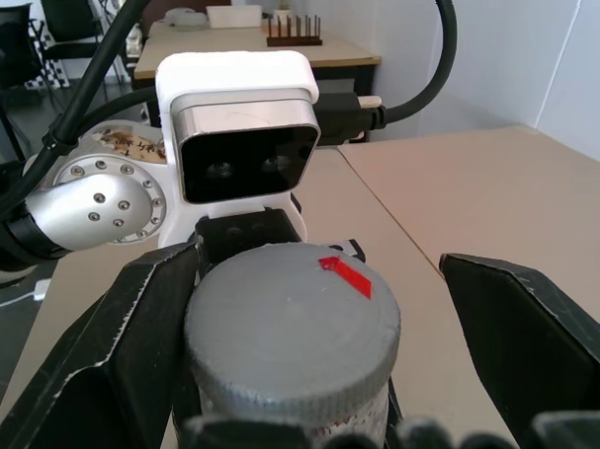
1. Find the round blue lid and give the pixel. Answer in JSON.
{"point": null}
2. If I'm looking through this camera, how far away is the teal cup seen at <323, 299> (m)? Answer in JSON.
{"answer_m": null}
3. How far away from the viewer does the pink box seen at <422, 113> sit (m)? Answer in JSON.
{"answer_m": null}
